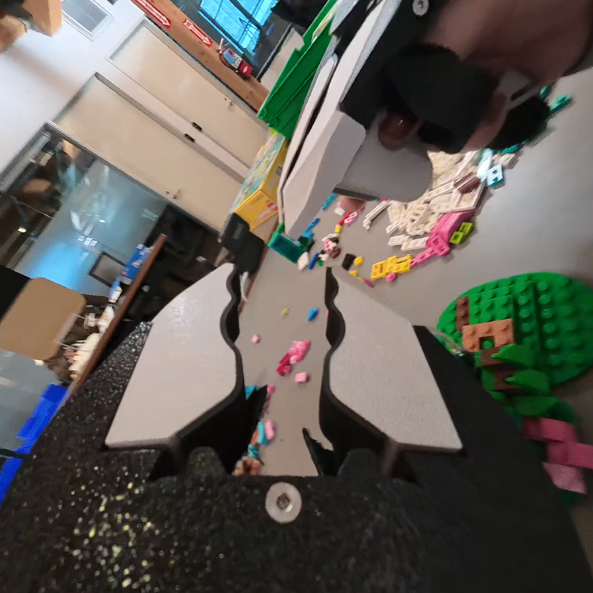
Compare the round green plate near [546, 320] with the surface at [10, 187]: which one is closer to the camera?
round green plate near [546, 320]
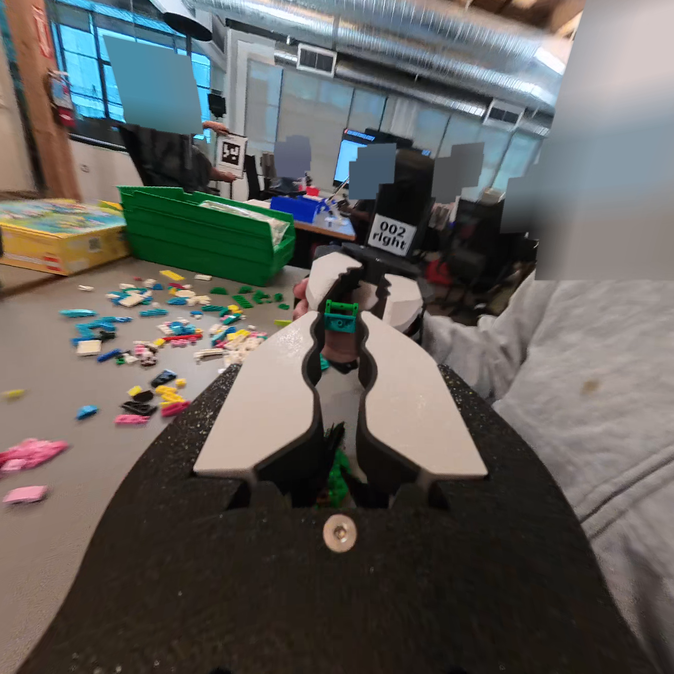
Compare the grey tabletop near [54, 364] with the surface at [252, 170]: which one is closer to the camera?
grey tabletop near [54, 364]
